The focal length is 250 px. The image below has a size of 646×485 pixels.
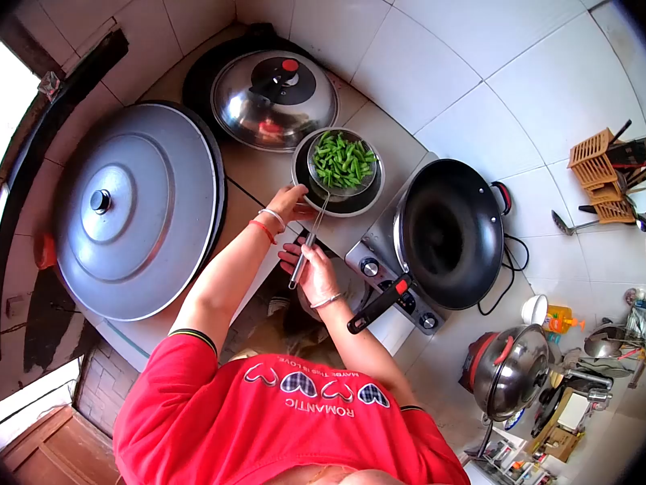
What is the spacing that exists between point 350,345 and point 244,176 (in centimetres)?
47.4

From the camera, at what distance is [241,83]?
494 mm

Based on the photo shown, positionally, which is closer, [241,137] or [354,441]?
[354,441]

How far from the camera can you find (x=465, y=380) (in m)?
0.656

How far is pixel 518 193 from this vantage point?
0.528 m

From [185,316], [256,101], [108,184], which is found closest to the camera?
[185,316]

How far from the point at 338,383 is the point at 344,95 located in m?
0.715

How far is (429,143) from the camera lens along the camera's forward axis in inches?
25.69

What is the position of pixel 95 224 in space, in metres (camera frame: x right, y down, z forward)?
(-0.496, -0.041, 0.370)

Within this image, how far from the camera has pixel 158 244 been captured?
1.420 feet

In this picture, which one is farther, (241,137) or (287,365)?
(241,137)

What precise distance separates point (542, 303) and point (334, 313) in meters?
1.010

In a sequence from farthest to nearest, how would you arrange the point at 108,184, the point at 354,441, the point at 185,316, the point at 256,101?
the point at 256,101 → the point at 108,184 → the point at 185,316 → the point at 354,441

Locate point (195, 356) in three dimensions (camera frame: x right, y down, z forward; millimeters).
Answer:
(-150, 135, 244)

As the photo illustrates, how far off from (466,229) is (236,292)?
583 mm

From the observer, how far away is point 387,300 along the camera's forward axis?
428 mm

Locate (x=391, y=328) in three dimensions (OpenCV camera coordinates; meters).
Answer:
(0.222, 0.274, 0.743)

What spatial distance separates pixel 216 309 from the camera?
1.162 feet

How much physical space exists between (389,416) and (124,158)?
68.9cm

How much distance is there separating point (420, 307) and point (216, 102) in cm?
72.5

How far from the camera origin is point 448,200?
23.48 inches

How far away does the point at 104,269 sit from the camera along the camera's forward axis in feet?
1.310
